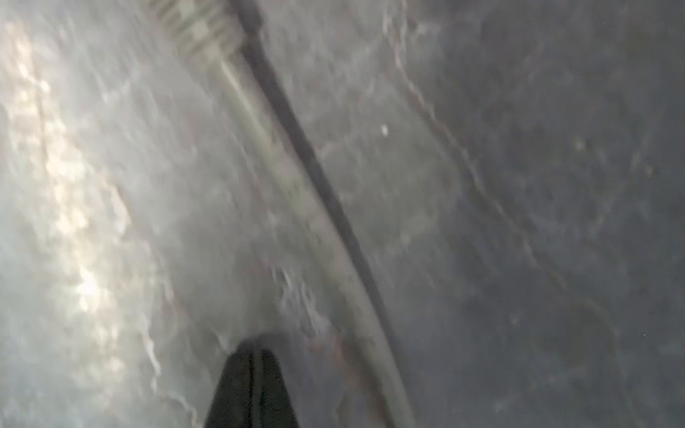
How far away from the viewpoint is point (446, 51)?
86 millimetres

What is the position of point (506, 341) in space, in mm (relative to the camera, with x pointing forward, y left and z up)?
(112, -34, -25)

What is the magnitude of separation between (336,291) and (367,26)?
53mm

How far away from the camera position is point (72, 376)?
9.4cm

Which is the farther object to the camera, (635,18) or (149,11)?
(635,18)

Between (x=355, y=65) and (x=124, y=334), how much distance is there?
0.242ft

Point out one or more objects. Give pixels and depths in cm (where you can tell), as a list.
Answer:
- cable (304, 208)
- ribbed boot (198, 9): 6.7 cm

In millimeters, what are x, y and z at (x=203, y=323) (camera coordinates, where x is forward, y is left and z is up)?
(96, 31, -23)

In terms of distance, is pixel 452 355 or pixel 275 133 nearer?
pixel 275 133

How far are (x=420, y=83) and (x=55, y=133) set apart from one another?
0.074m

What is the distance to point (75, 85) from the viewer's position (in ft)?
0.239

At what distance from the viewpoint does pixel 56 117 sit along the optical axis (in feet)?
0.243

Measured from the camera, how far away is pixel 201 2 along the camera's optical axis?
0.220 feet

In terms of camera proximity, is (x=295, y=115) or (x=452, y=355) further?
(x=452, y=355)

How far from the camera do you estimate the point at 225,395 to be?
82mm

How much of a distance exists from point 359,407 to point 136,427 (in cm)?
5.2

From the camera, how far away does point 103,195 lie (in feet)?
0.268

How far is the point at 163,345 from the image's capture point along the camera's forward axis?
0.096 m
